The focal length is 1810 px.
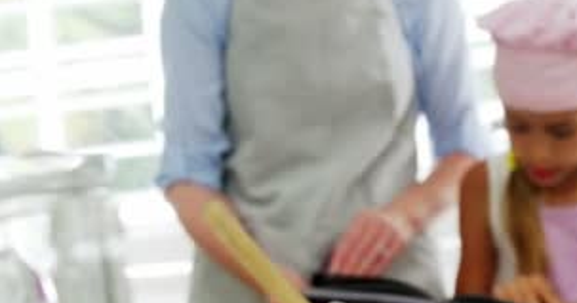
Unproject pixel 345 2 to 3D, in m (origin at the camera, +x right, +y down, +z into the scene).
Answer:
(0.06, -0.15, 1.82)

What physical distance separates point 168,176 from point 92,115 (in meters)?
1.15

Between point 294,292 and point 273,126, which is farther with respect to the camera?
point 273,126

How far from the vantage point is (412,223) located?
176 centimetres

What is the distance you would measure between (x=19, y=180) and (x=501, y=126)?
110 cm

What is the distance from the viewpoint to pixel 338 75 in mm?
1816

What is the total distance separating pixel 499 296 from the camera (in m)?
1.62

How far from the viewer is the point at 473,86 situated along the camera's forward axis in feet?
6.03

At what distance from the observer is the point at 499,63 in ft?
5.53

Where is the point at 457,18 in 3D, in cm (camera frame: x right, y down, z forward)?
(17, -13, 182)

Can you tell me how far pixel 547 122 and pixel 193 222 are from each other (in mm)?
387

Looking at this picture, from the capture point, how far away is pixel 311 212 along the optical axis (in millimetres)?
1807

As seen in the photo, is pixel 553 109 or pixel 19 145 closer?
pixel 553 109

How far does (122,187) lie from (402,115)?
1.22 meters

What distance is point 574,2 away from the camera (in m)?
1.68

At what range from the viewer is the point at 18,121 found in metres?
3.03

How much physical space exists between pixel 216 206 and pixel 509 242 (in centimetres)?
122

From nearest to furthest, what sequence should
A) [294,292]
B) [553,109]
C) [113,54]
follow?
[294,292] < [553,109] < [113,54]

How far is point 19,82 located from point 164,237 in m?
0.37

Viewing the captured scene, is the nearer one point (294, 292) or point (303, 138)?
point (294, 292)

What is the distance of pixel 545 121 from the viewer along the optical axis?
1.67m

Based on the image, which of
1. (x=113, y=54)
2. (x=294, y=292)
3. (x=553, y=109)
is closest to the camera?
(x=294, y=292)

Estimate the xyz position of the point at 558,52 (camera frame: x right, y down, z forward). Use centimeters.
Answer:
(25, -9, 166)
